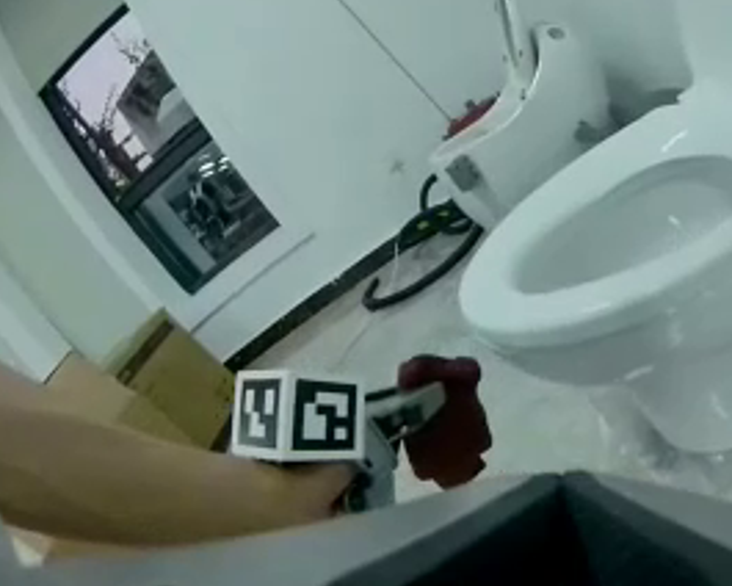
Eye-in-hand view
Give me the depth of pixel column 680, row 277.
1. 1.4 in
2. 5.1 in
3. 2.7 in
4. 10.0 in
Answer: 4. 10.0 in
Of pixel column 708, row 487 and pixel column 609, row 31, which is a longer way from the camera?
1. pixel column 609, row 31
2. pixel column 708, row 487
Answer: 1. pixel column 609, row 31
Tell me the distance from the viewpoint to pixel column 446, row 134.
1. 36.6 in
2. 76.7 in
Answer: 2. 76.7 in
